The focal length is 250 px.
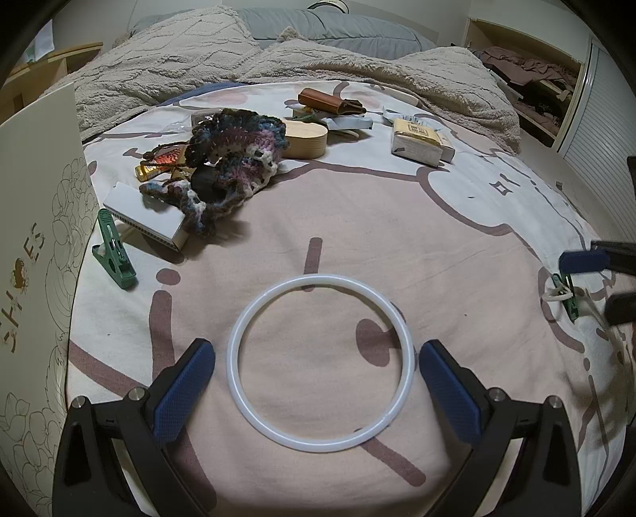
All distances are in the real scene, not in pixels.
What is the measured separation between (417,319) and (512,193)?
0.263 metres

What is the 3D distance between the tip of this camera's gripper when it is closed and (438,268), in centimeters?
8.3

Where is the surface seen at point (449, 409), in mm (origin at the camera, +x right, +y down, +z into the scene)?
(51, 52, 73)

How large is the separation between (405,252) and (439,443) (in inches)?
4.22

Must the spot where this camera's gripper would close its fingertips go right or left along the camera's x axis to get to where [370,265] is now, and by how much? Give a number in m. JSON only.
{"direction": "right", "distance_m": 0.030}

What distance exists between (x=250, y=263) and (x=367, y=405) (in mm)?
90

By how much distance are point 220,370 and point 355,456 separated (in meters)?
0.065

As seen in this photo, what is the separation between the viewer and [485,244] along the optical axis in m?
0.154

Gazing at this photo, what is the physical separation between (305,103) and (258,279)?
203 mm

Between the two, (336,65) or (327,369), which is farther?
(336,65)

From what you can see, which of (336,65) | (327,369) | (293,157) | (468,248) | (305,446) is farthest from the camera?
(336,65)

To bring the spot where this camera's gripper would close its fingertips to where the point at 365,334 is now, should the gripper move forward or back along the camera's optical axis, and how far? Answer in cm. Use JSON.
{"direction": "back", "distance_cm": 2.3}

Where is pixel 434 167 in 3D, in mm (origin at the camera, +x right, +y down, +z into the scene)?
(126, -113, 221)

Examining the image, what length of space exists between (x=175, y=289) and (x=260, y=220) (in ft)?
0.222

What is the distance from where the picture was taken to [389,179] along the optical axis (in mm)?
192

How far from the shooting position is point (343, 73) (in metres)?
0.359

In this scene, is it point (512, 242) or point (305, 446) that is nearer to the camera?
point (305, 446)

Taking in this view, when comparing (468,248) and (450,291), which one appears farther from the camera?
(468,248)

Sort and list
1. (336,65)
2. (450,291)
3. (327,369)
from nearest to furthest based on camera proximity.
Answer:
(327,369) → (450,291) → (336,65)

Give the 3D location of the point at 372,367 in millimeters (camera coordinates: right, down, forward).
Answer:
(25, 41, 98)

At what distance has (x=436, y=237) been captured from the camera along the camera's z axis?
0.152m

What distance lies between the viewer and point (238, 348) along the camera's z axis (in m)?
0.098

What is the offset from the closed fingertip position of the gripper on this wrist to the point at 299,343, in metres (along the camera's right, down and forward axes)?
(-0.007, -0.005, -0.028)

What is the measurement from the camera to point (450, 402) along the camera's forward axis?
2.86 inches

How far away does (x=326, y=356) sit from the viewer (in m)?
0.100

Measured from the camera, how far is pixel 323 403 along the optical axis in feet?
0.285

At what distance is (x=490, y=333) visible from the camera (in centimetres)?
10.9
